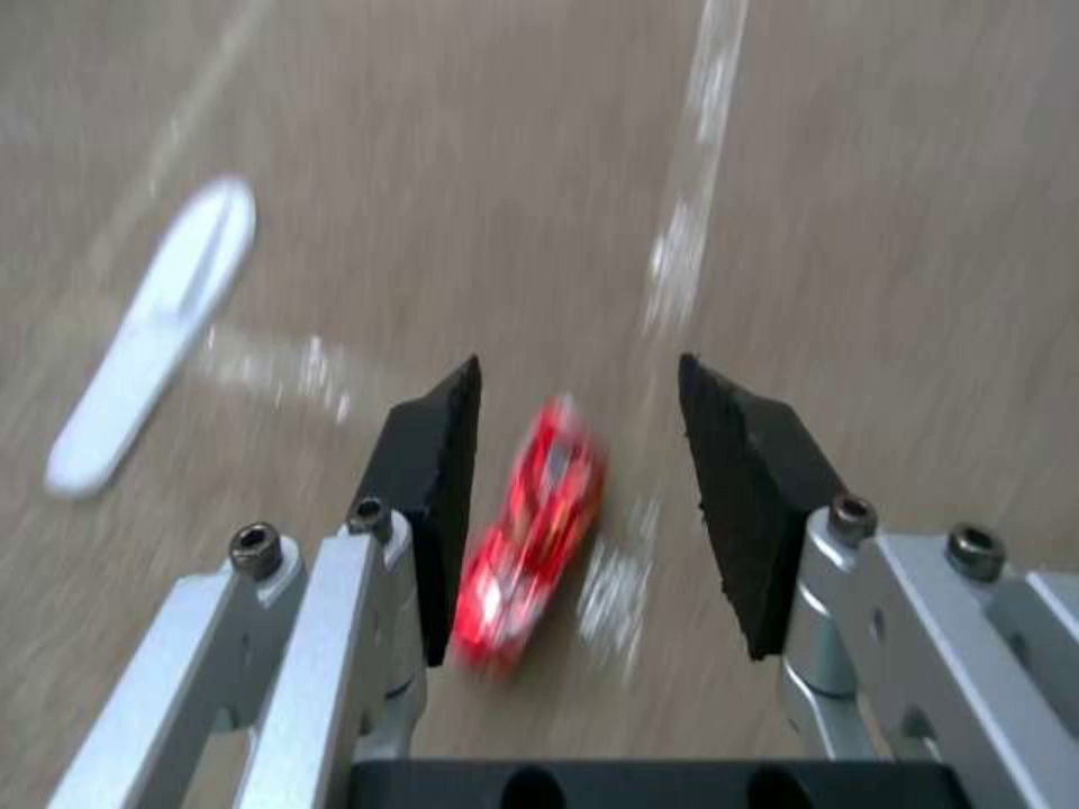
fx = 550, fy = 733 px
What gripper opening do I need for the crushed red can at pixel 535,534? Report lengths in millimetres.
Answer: 58 millimetres
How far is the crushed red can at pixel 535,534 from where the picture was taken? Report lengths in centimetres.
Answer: 38.3 centimetres
